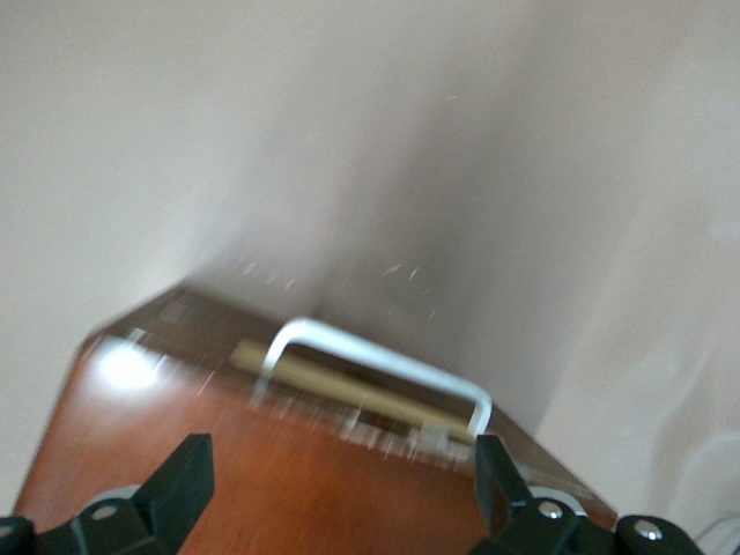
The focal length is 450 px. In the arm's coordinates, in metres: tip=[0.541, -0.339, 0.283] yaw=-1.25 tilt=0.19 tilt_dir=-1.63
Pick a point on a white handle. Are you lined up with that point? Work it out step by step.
White handle: pixel (315, 334)
Spot straight below the gripper: (318, 335)
Error right in the image ≈ -0.003 m
Error up in the image ≈ 0.002 m
Image right, in the arm's axes = (cos(yaw), sin(yaw)) = (cos(-1.25), sin(-1.25)) = (0.315, -0.949)
Image up, in the arm's axes = (-sin(yaw), cos(yaw)) = (0.949, 0.315)
Move = error right × image right + error up × image up = -0.003 × (0.315, -0.949) + 0.002 × (0.949, 0.315) = (0.001, 0.003) m
Goal = tip + move = (0.541, -0.339) + (0.001, 0.003) = (0.542, -0.336) m
Length of the move = √(0.001² + 0.003²) = 0.003 m
Lined up (within 0.02 m)? 0.003 < 0.02, so yes
